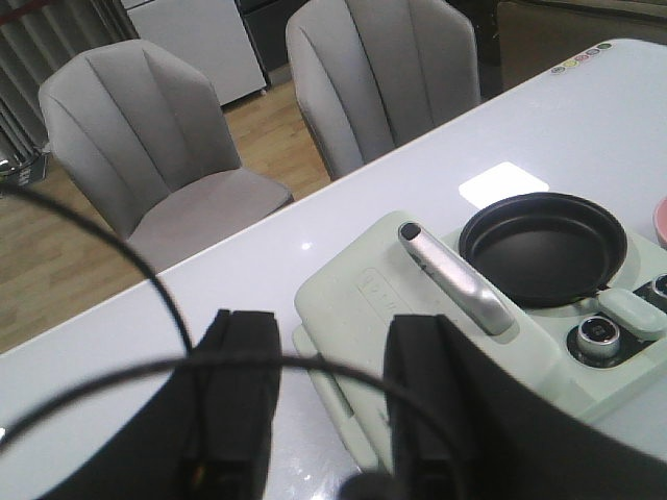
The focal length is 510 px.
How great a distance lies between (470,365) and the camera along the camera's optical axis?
8.7cm

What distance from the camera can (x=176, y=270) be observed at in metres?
0.82

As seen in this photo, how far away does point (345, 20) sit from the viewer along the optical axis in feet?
4.23

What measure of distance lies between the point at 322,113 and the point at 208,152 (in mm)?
539

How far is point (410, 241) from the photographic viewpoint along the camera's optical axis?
466 mm

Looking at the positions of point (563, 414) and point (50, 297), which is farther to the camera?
point (50, 297)

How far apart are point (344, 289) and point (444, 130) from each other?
19.67 inches

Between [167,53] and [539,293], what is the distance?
1355mm

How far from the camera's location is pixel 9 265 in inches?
101.68

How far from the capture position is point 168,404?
7.8 cm

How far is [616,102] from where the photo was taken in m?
0.84

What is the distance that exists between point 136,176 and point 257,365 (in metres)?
1.60

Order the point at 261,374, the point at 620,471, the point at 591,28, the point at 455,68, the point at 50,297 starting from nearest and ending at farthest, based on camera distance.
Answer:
the point at 620,471
the point at 261,374
the point at 455,68
the point at 591,28
the point at 50,297

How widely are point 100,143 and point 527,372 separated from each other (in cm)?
141.1

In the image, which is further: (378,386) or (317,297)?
(317,297)

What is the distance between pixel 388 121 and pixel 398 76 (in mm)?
123

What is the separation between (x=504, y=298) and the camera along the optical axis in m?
0.43

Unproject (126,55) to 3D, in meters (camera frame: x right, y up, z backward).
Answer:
(-0.603, 0.497, -1.496)

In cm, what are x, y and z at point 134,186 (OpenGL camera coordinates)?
(-60.8, 12.2, -156.7)

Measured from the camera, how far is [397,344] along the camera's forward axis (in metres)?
0.10

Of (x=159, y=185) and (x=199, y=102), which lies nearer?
(x=199, y=102)

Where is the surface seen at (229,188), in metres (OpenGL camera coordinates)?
(-0.325, 0.120, -1.588)

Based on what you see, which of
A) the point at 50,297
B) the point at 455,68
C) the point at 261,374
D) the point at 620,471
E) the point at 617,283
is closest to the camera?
the point at 620,471
